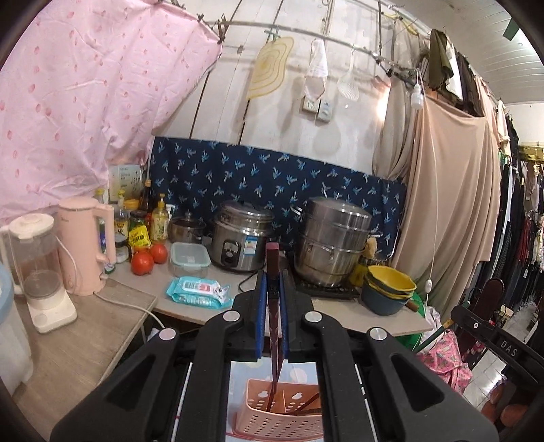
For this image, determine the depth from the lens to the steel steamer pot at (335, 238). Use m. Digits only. 0.718
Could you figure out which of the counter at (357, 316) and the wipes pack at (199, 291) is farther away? counter
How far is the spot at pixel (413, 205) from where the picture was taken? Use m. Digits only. 0.963
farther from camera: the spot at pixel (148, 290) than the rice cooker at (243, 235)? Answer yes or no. No
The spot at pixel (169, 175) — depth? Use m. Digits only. 1.007
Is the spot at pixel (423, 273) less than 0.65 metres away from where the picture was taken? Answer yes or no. No
